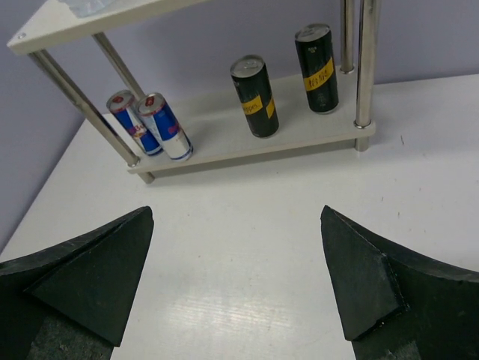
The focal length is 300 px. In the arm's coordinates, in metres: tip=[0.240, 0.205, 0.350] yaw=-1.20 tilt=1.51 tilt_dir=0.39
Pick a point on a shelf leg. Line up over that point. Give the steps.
Shelf leg: at (43, 60)
Going straight down, the gripper lands at: (313, 330)
Offset right in the image ≈ -0.309 m
Offset up in the image ≈ 0.313 m
Image right, in the arm's axes = (cos(yaw), sin(yaw)) = (cos(-1.20), sin(-1.20)) = (0.362, -0.932)
Image up, in the arm's axes = (-sin(yaw), cos(yaw)) = (0.932, 0.362)
Move = offset right × image right + offset up × image up = -0.309 × (0.362, -0.932) + 0.313 × (0.932, 0.362) = (0.180, 0.401) m
Goal = tip + move = (0.240, 0.205) + (0.180, 0.401) = (0.420, 0.606) m
Length of the move = √(0.180² + 0.401²) = 0.440 m
Lined up before moving (within 0.02 m)? 0.440 ≥ 0.02, so no
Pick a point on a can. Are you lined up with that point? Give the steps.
Can: at (250, 78)
Going straight down, the gripper lands at: (313, 330)
Offset right in the image ≈ -0.030 m
Offset up in the image ≈ 0.314 m
Image right, in the arm's axes = (cos(yaw), sin(yaw)) = (cos(-1.20), sin(-1.20)) = (0.362, -0.932)
Image up, in the arm's axes = (-sin(yaw), cos(yaw)) = (0.932, 0.362)
Move = offset right × image right + offset up × image up = -0.030 × (0.362, -0.932) + 0.314 × (0.932, 0.362) = (0.282, 0.142) m
Goal = tip + move = (0.240, 0.205) + (0.282, 0.142) = (0.522, 0.347) m
Length of the move = √(0.282² + 0.142²) = 0.316 m
Lined up (within 0.02 m)? 0.316 ≥ 0.02, so no
